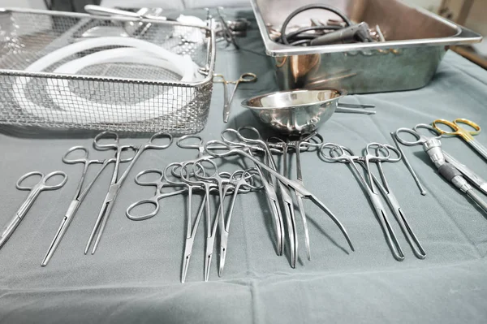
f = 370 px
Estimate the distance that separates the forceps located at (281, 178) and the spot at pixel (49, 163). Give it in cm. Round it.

30 centimeters

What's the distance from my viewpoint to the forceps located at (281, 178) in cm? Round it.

41 centimeters

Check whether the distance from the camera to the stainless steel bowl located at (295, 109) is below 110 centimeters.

Yes

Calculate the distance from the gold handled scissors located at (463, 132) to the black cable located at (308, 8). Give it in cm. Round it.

32 centimeters

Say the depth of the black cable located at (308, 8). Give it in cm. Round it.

63 centimeters

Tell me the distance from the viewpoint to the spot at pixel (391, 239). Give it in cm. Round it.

39 centimeters

